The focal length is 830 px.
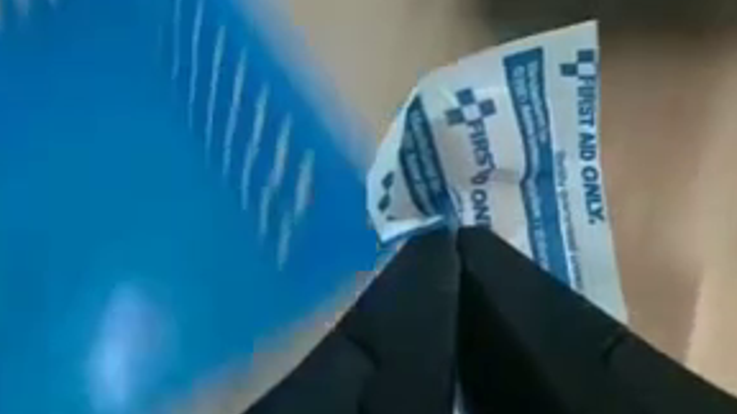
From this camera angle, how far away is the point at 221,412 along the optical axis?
0.165 m

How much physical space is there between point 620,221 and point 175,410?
10.1cm

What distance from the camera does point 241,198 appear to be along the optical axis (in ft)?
0.571

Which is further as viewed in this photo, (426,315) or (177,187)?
(177,187)

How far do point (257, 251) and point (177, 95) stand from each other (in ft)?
0.128

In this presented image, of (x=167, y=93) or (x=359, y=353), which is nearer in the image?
(x=359, y=353)

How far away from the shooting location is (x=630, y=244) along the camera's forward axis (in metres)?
0.182

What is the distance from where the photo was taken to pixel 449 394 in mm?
67

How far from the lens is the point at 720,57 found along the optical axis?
0.649ft

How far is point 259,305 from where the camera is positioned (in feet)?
0.562

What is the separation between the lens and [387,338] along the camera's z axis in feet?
0.245

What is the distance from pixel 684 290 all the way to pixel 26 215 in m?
0.140

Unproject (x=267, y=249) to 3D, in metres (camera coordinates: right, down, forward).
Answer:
(-0.021, 0.008, 0.174)

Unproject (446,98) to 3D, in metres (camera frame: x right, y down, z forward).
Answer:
(0.010, -0.014, 0.109)

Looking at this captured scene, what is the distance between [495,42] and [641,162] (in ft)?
0.143

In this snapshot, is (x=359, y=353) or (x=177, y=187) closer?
(x=359, y=353)

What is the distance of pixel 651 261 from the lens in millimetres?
181

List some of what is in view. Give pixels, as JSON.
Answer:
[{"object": "bandage packet", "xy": [459, 218]}]
